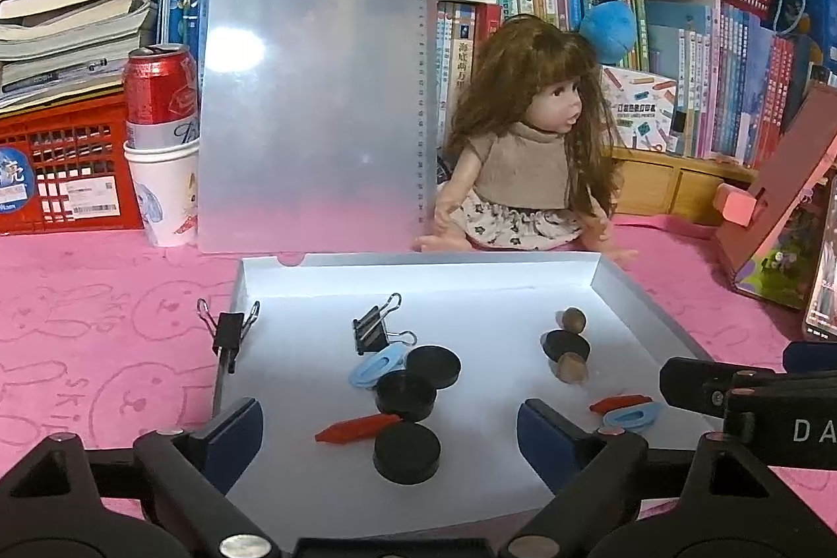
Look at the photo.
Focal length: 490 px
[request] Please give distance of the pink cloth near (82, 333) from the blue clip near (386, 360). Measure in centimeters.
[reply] 22.2
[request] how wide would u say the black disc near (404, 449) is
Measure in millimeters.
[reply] 32
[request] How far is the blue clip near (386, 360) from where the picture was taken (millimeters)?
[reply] 293
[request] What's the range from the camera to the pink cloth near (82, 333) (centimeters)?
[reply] 30.6
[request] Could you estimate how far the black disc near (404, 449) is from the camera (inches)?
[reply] 9.3
